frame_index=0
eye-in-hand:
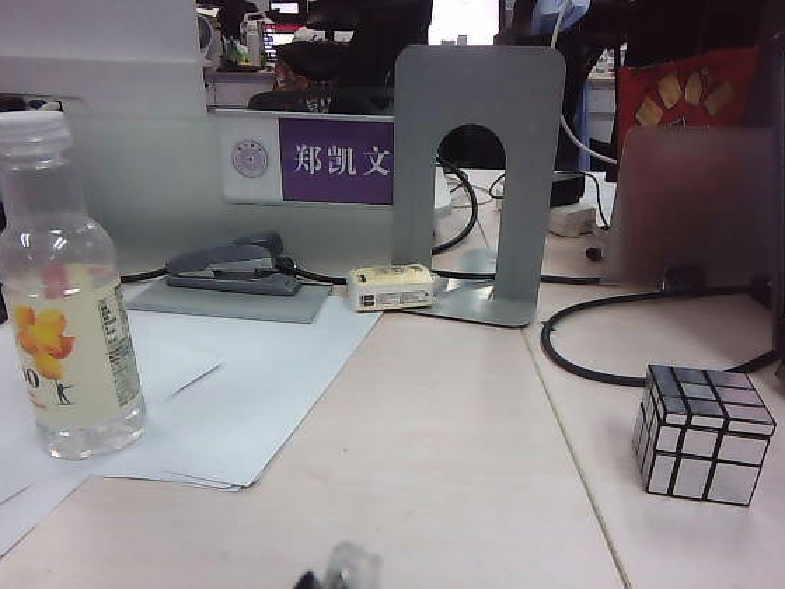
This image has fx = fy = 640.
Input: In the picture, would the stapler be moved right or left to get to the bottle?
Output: Left
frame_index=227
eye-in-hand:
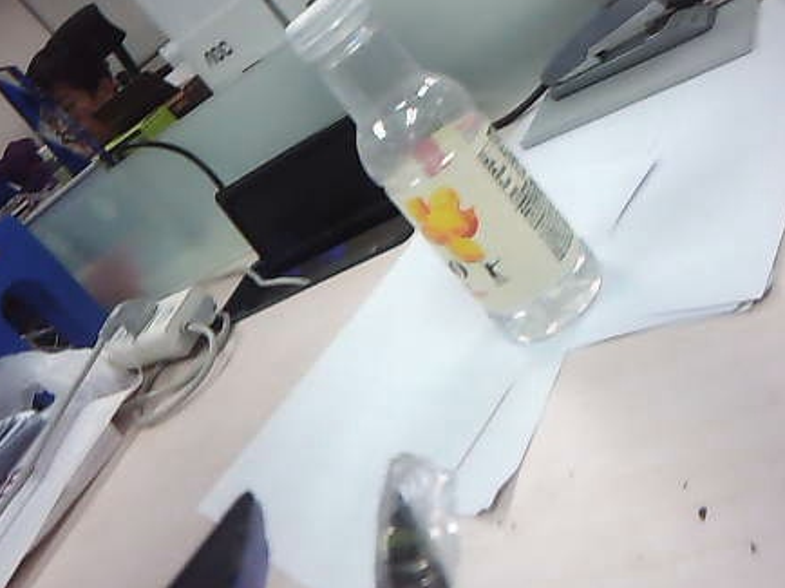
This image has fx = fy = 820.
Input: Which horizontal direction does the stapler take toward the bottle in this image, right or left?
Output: Left
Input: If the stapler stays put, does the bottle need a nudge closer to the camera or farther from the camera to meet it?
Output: Farther
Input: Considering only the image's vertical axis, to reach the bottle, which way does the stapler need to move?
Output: Down
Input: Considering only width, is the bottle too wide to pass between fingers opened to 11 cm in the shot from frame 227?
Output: Nope
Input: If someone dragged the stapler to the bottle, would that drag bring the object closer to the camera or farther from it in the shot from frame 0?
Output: Closer
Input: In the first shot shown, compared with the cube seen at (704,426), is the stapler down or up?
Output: Up
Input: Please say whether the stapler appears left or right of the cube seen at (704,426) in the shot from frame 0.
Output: Left
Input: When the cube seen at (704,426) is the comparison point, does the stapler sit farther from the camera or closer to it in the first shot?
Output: Farther
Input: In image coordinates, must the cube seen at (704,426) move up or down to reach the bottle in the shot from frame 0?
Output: Up
